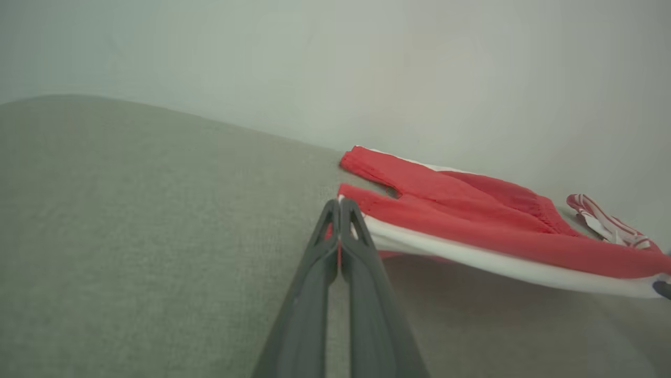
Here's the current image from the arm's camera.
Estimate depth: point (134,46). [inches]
Approximately 16.9 inches.

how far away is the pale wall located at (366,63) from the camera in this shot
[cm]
Approximately 47.9 centimetres.

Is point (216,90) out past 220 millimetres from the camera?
Yes.

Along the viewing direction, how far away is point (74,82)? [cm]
Approximately 44.9 centimetres.

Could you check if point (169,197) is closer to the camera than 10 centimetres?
No.

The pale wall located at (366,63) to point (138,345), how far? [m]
Approximately 0.512 metres.

